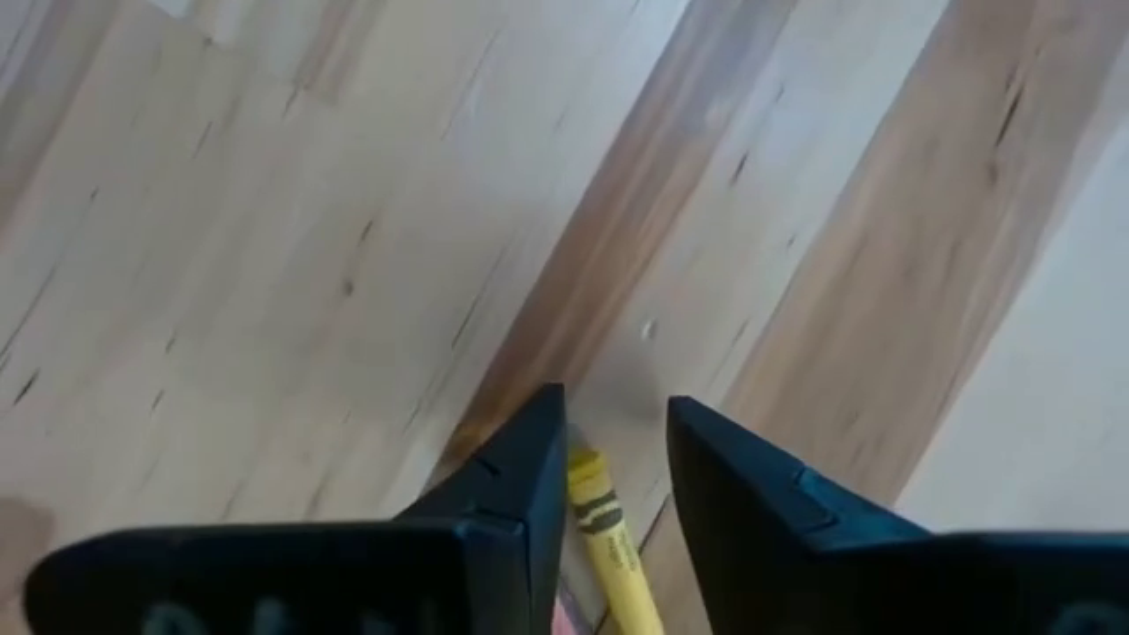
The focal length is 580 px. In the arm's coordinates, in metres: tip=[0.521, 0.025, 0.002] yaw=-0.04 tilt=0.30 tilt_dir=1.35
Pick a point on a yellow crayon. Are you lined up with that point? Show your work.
Yellow crayon: pixel (605, 526)
Spot straight below the gripper: (625, 413)
Gap right in the image: about -0.004 m
Gap up in the image: about -0.022 m
Image right, in the arm's axes = (cos(yaw), sin(yaw)) = (cos(-0.04), sin(-0.04)) = (0.999, -0.040)
Image up, in the arm's axes = (-sin(yaw), cos(yaw)) = (0.040, 0.999)
Move = gap right * image right + gap up * image up = -0.004 * (0.999, -0.040) + (-0.022) * (0.040, 0.999) = (-0.005, -0.022) m
New position = tip + move = (0.521, 0.025) + (-0.005, -0.022) = (0.516, 0.003) m
Distance to move = sqrt((-0.005)^2 + (-0.022)^2) = 0.023 m
Lined up (within 0.02 m)? 0.023 >= 0.02, so no
